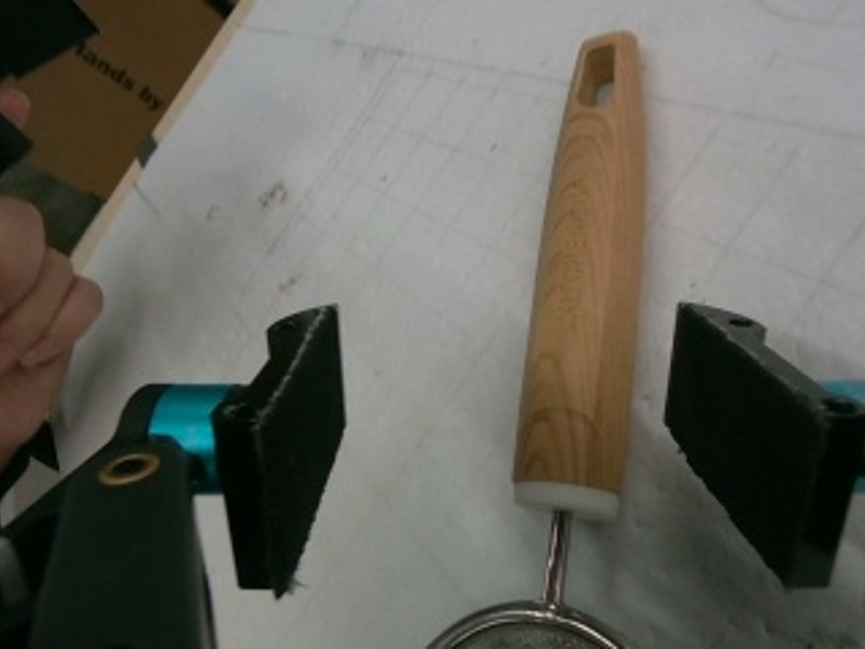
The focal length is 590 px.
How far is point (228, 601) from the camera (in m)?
0.177
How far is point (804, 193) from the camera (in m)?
0.120
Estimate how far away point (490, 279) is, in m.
0.163
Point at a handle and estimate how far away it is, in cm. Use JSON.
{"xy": [587, 290], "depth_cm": 12.4}
